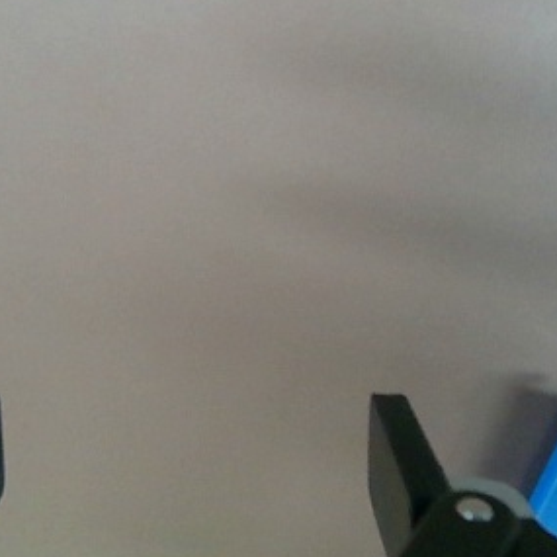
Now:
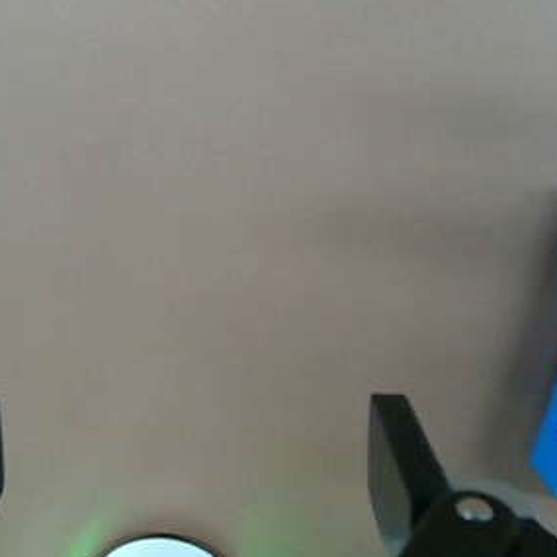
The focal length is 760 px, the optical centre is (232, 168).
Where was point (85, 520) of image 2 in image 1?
out of view
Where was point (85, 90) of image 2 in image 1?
[33, 226]
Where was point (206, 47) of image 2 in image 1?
[167, 197]
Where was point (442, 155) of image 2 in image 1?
[402, 330]
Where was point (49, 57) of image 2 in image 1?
out of view
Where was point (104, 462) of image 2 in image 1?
out of view
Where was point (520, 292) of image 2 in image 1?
[466, 471]
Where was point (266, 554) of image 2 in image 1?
out of view
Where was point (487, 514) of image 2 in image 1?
on the gripper
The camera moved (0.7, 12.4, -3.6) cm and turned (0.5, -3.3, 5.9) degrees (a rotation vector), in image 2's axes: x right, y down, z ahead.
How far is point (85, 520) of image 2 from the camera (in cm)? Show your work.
Same point in image 1: out of view, so can't triangulate
Depth ≈ 71.1 cm
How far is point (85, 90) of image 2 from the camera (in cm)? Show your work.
Same point in image 1: (33, 226)
Lens distortion: small
Corrected for the turn = (33, 226) rotated by (-0.5, 3.3, -5.9) degrees = (86, 250)
Disparity in y = 250 - 90 = 160 px
Pixels from centre = 250 - 168 = 82 px
Depth = (focal length × move down - pixels from centre × move ahead) / disparity = (760 × 12.4 - 82 × (-3.6)) / 160 = (9424 - (-295.2)) / 160 = 9719.2 / 160 = 60.7 cm
